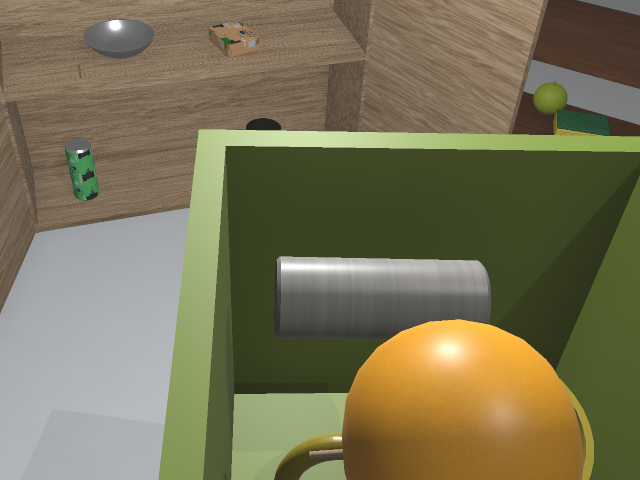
Question: Can you estimate how far the cylinder at x=374, y=296 is from the surface at x=590, y=248, in m? Format: JSON
Answer: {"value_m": 0.125}

Question: Say the depth of the surface at x=37, y=397. In m, please. Format: JSON
Answer: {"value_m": 1.272}

Question: What's the camera's distance to the cylinder at x=374, y=296, in m? Format: JSON
Answer: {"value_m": 0.289}

Question: Would you say the surface at x=261, y=125 sits under 1.2 m away from the camera? Format: JSON
Answer: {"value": false}

Question: What's the z-distance of the surface at x=333, y=248 from the camera, in m? Format: JSON
Answer: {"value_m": 0.343}

